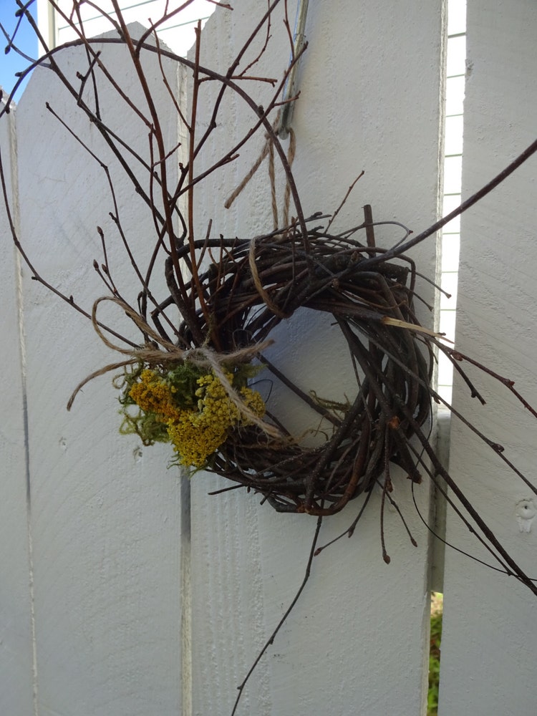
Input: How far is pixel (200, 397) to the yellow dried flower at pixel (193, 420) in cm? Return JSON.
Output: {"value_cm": 1.7}
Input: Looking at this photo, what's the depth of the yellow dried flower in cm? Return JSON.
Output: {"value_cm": 56.2}
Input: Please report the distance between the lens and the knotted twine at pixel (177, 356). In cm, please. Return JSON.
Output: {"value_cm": 56.9}
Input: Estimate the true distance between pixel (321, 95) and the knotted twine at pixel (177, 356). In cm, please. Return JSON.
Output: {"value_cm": 23.3}
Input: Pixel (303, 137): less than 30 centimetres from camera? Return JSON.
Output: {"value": false}
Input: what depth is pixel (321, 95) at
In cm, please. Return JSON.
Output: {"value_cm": 61.3}
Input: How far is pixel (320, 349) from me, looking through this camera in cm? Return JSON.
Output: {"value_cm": 62.5}
